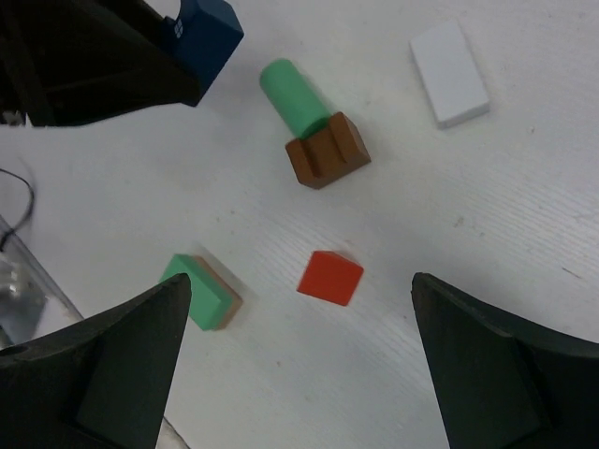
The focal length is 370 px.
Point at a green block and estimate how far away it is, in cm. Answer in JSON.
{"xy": [211, 299], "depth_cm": 26.9}
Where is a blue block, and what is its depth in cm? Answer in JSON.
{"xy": [204, 35], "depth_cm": 20.5}
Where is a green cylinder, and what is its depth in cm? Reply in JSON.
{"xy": [284, 84], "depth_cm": 25.6}
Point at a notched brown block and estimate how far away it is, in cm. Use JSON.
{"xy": [321, 158], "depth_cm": 24.2}
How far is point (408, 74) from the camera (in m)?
0.244
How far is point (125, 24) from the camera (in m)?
0.178
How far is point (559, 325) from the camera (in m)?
0.195
